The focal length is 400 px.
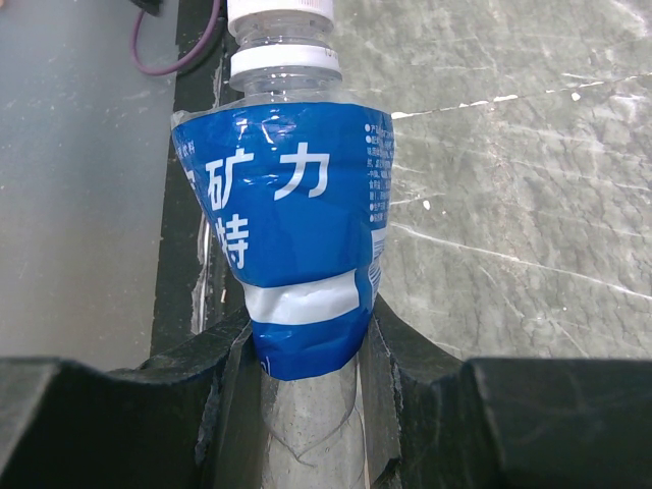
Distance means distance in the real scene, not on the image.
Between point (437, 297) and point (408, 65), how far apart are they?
0.211m

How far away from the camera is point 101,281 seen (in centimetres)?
39.5

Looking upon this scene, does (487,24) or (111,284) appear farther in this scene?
(111,284)

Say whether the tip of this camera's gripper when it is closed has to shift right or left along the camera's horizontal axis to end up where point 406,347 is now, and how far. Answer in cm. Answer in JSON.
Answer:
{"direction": "right", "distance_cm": 2.1}

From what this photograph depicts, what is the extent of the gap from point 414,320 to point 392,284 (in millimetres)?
32

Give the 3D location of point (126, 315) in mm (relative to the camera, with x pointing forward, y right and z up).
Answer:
(375, -195, -69)

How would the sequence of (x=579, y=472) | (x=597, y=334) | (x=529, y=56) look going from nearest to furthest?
(x=579, y=472) < (x=597, y=334) < (x=529, y=56)

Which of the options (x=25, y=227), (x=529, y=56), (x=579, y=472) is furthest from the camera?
(x=25, y=227)

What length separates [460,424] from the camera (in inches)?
1.61

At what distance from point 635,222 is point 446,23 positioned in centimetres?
23.0

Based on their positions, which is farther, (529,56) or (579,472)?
(529,56)

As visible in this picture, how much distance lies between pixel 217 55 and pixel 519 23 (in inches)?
11.68

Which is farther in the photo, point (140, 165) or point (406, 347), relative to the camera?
point (140, 165)

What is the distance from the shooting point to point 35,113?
494 mm

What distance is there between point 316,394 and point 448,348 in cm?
21.6

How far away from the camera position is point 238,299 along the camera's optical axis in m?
0.349

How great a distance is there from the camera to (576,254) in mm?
282

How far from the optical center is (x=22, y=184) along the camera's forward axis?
0.466m

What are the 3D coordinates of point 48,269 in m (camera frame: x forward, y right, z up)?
(0.420, -0.302, -0.029)

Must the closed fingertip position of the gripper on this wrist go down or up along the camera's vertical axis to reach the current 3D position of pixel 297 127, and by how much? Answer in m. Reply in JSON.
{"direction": "up", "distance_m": 0.044}

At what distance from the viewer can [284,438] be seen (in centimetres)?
10.0

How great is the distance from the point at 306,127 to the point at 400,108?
28.7 centimetres

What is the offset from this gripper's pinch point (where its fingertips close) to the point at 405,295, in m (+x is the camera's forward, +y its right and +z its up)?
(0.160, 0.061, -0.023)

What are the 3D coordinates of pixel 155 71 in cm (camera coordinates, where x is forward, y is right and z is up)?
(44.5, -20.0, 19.1)

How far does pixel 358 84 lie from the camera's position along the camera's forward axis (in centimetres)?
37.1

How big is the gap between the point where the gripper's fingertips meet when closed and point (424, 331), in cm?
17.3

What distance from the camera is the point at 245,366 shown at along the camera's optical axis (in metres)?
0.093
